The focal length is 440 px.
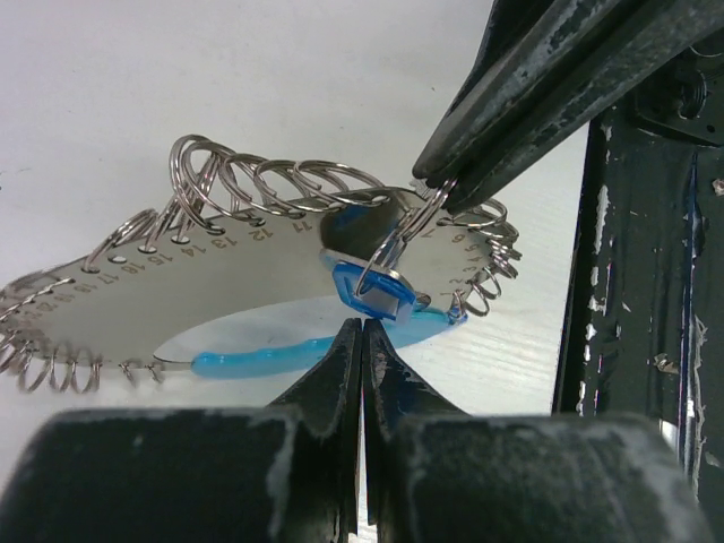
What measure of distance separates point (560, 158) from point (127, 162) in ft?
0.83

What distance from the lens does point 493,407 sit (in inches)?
8.96

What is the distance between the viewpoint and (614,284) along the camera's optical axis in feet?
0.84

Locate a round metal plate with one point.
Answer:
[137, 289]

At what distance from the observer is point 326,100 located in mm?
261

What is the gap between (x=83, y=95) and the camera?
0.782 ft

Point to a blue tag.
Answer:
(379, 292)

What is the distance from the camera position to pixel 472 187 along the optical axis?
0.08 meters

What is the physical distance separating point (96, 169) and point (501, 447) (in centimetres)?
25.7

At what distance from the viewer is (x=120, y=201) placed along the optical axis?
0.23 meters

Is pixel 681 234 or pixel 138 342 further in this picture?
pixel 681 234

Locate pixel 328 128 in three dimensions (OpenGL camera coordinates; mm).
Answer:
(-23, 83, -256)

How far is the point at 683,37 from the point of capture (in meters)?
0.06

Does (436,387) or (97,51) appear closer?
(436,387)

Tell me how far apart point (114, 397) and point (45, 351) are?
3.6 cm

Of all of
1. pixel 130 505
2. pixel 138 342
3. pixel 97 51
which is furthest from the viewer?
pixel 97 51

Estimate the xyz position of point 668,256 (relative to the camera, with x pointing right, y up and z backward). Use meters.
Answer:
(0.182, 0.009, -0.266)

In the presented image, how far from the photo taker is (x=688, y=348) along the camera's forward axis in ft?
0.81

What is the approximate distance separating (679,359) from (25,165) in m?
0.37
